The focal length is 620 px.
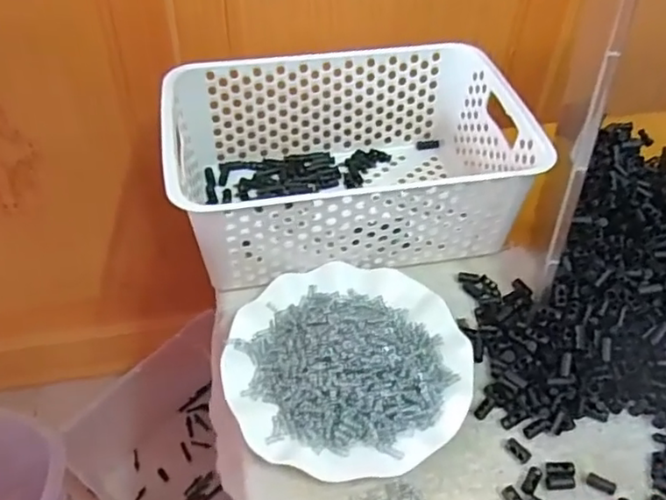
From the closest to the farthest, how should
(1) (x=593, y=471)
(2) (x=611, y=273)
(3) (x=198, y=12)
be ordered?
1. (1) (x=593, y=471)
2. (2) (x=611, y=273)
3. (3) (x=198, y=12)

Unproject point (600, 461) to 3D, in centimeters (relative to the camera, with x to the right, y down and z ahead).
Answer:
(19.0, 15.0, 44.1)

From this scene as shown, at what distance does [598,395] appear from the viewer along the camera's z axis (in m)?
0.459

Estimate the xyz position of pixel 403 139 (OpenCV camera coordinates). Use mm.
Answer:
(76, -119, 673)

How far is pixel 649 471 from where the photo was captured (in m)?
0.435

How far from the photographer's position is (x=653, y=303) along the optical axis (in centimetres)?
47.1

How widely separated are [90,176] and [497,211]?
0.493 m

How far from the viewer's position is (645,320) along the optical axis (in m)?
0.471

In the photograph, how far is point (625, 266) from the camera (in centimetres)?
49.5

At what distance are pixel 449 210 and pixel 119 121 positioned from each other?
1.335ft

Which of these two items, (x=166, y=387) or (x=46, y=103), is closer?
(x=46, y=103)

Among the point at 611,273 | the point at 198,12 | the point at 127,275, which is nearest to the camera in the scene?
the point at 611,273

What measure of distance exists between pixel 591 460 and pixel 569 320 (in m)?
0.101

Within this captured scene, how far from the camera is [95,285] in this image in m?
0.874

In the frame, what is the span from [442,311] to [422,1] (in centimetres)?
36.0

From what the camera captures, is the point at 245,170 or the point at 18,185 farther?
the point at 18,185

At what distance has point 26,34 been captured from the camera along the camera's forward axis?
0.606m

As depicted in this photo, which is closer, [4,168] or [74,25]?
[74,25]

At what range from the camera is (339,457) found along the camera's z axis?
0.424 meters

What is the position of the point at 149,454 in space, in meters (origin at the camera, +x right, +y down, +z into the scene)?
(-0.275, 0.307, 0.931)

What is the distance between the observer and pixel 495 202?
1.659ft

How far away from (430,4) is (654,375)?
43.8 centimetres

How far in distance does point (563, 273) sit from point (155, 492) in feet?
2.313
